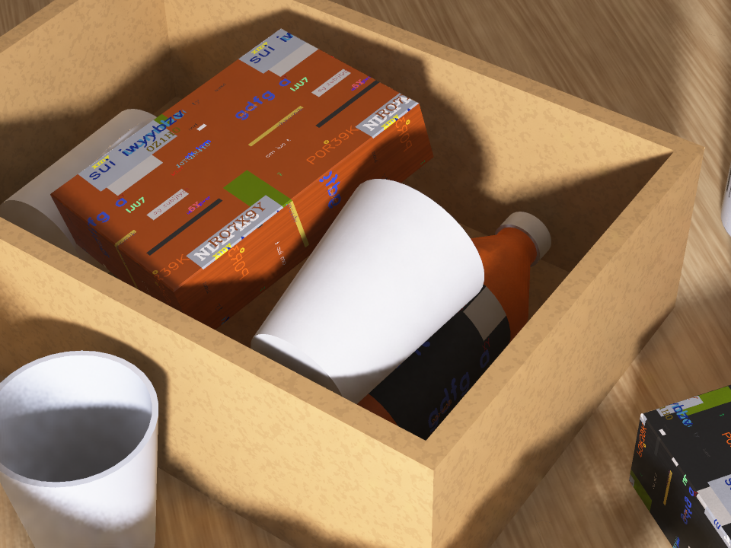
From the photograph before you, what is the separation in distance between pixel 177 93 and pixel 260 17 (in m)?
0.120

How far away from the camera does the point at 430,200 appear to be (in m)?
0.706

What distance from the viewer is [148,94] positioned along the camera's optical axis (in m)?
0.982

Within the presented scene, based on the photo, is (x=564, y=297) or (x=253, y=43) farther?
(x=253, y=43)

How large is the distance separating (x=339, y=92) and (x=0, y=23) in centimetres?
38.6

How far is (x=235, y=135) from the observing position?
0.794 meters

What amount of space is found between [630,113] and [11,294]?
1.450 feet

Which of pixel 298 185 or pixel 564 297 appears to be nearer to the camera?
pixel 564 297

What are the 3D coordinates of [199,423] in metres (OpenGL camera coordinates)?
(-0.081, -0.073, -0.727)

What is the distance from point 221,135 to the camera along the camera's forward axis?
0.797 metres

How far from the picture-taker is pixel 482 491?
69.6 centimetres

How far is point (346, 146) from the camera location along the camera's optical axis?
0.766 metres

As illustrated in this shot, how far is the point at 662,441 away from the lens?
0.721 meters

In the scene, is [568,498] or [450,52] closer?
[568,498]

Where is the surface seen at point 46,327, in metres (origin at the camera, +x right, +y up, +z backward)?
(-0.164, -0.028, -0.763)

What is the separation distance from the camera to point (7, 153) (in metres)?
0.887

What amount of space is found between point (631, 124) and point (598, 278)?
11.8 centimetres

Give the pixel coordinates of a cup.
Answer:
(372, 290)
